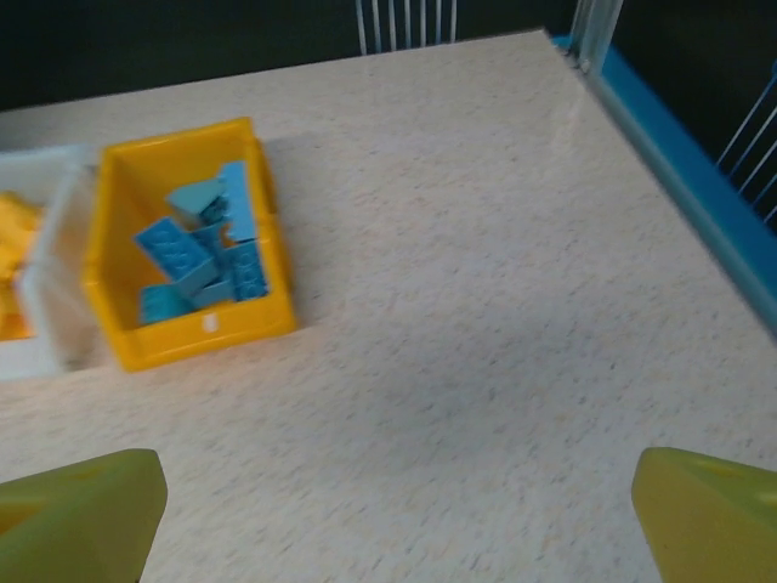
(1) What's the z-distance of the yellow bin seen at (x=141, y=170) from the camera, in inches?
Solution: ~15 in
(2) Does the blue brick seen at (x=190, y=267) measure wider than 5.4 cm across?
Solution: no
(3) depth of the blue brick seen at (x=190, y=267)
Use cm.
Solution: ~34 cm
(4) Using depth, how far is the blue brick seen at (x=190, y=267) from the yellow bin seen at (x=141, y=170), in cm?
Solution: ~11 cm
